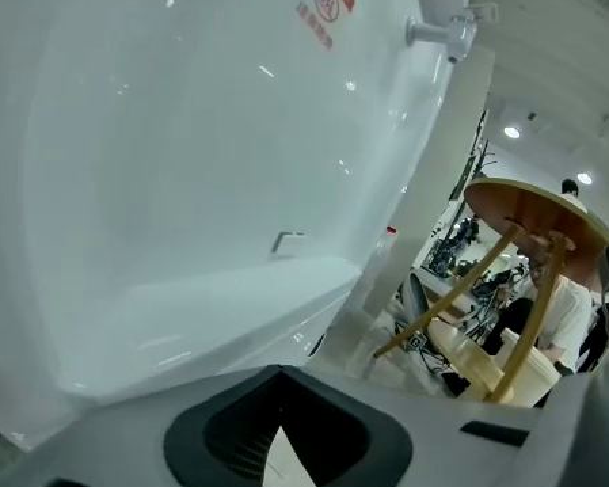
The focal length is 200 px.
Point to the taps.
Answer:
(448,31)

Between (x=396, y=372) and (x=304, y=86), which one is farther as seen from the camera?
(x=396, y=372)

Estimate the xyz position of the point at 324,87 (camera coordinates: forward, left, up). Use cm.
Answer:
(8.7, -1.1, 7.5)

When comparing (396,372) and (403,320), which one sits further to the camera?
(403,320)

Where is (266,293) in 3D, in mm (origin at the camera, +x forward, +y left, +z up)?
(100, 19, -26)

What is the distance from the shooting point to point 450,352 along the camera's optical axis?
458mm

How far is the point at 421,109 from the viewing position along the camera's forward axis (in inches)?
7.42

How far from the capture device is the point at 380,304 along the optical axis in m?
1.157

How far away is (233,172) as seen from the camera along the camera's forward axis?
7.0 centimetres

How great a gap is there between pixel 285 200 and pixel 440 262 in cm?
309.7

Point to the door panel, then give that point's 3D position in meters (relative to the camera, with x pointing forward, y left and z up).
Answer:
(225,308), at (0.076, 0.032, -0.026)

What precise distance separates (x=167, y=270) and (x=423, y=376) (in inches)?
44.79

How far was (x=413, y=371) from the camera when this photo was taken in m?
0.801

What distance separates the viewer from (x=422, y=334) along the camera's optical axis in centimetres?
92.0

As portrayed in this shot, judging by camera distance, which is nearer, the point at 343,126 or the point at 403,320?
the point at 343,126

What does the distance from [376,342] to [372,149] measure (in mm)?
969

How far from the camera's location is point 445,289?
2.045 metres

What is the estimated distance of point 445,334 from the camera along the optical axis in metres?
0.569

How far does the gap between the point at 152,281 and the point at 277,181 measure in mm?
67
